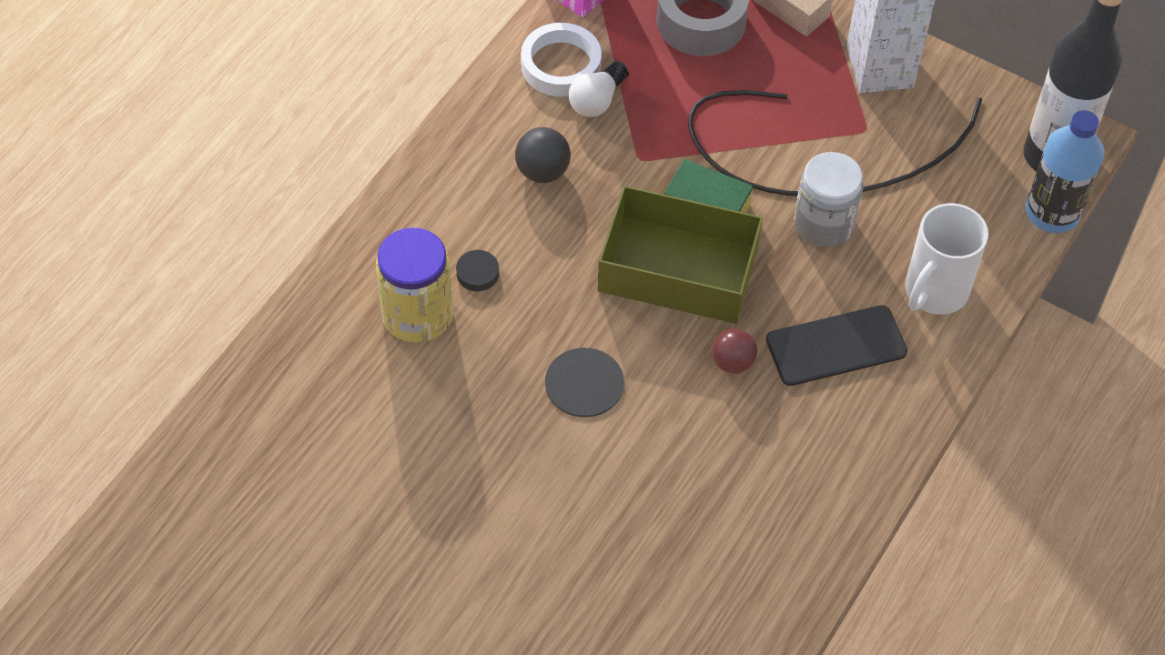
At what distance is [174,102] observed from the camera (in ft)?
11.534

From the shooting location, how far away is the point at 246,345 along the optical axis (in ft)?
7.509

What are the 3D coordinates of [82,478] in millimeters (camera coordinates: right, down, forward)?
(-775, 235, 3112)

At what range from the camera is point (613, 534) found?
216.6 centimetres

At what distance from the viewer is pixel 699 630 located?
210.6cm

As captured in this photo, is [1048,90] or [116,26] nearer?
[1048,90]

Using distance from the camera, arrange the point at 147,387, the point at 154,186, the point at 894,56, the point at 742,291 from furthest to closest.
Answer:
1. the point at 154,186
2. the point at 147,387
3. the point at 894,56
4. the point at 742,291

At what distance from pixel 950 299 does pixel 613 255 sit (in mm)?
393

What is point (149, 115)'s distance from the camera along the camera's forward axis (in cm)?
349.9

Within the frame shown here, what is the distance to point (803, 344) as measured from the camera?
229.0cm

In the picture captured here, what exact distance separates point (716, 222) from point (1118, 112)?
847mm

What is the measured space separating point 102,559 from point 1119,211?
5.470ft

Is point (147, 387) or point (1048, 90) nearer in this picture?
point (1048, 90)

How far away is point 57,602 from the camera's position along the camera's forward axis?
211.3 cm

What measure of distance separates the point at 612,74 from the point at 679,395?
44.2 cm

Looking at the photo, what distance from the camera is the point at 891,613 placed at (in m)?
3.008

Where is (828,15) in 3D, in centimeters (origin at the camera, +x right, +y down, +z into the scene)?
(31.4, -39.8, 256.2)
